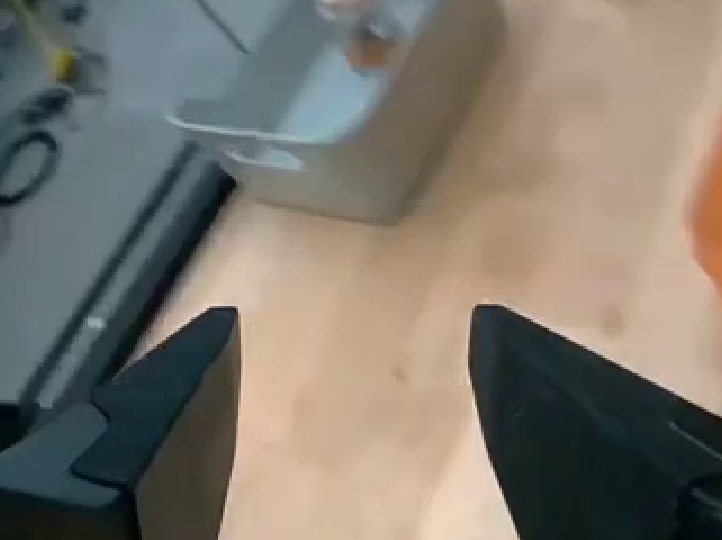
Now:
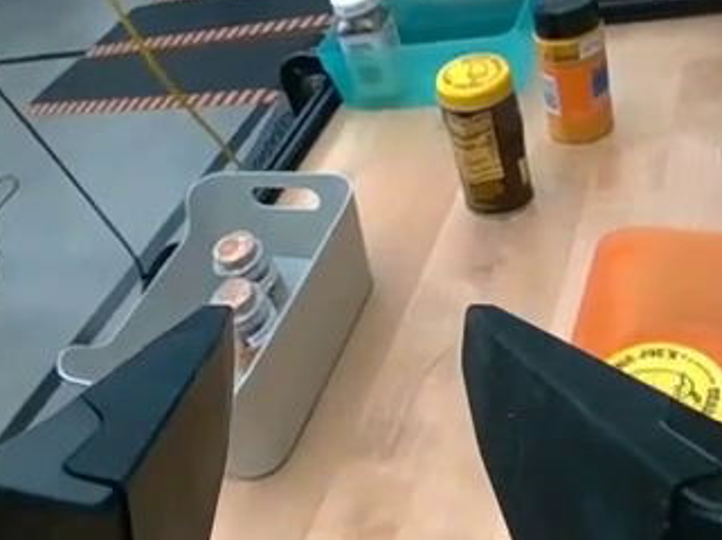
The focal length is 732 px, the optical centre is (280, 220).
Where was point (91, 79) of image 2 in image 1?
out of view
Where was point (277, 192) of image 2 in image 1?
out of view
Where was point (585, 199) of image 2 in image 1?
out of view
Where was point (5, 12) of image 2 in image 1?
out of view
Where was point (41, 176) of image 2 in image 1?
out of view
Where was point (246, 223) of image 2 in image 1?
out of view
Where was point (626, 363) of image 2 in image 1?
out of view
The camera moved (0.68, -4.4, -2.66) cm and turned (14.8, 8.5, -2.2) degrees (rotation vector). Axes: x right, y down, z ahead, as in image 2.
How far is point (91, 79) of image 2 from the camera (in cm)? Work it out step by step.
In image 1: out of view, so can't triangulate
Depth ≈ 335.4 cm
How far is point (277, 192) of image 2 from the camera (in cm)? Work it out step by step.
In image 1: out of view, so can't triangulate
Depth ≈ 57.2 cm
